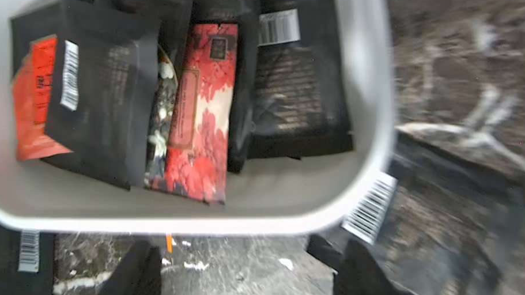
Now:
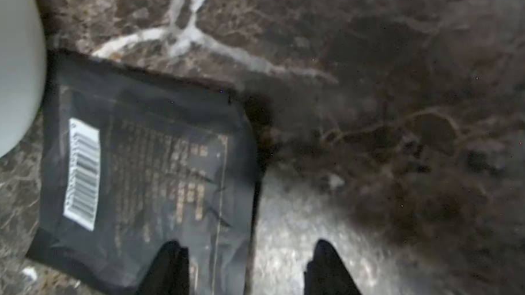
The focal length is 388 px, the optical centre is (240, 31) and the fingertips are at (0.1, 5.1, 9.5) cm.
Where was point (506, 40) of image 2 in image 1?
out of view
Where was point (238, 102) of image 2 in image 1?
[517, 188]
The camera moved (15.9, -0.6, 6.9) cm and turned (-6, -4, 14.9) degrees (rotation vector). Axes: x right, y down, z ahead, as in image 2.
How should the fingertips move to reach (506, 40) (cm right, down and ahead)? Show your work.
In image 1: out of view, so can't triangulate
Depth by eye: about 8.8 cm
Right of the camera = (x - centre x) * depth / focal length = (506 - 240) * 8.8 / 388 = 6.0 cm
Down from the camera = (y - centre y) * depth / focal length = (40 - 31) * 8.8 / 388 = 0.2 cm
From the fingertips = (right, down, depth) - fingertips = (6.0, 0.2, 8.8) - (0.1, 5.1, 9.5) = (5.9, -4.9, -0.7) cm
Between the fingers? no
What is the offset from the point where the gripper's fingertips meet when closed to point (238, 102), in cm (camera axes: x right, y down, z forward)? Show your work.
In image 1: (517, 188)
Lens distortion: small
Corrected for the turn = (517, 188) rotated by (6, 4, -14.9) degrees = (579, 69)
Disparity in x = 579 - 238 = 341 px
Pixels from centre = 579 - 240 = 339 px
Depth = (focal length * move right - pixels from centre * move ahead) / disparity = (388 * 15.9 - 339 * 6.9) / 341 = (6169.2 - 2339.1) / 341 = 3830.1 / 341 = 11.2 cm
Right of the camera: about -0.1 cm
Down from the camera: about 1.9 cm
From the fingertips = (right, down, depth) - fingertips = (-0.1, 1.9, 11.2) - (0.1, 5.1, 9.5) = (-0.2, -3.2, 1.7) cm
Between the fingers? no
